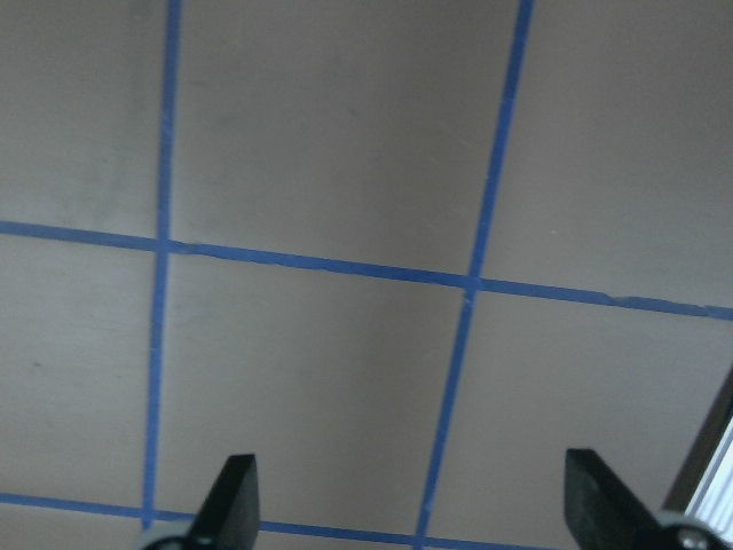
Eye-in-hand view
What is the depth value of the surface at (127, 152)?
38.4 cm.
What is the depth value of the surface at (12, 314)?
41.3 cm.
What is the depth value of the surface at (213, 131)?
38.1 cm.
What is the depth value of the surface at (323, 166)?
38.9 cm.
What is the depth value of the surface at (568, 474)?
14.2 cm.
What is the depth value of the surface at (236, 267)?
40.7 cm.
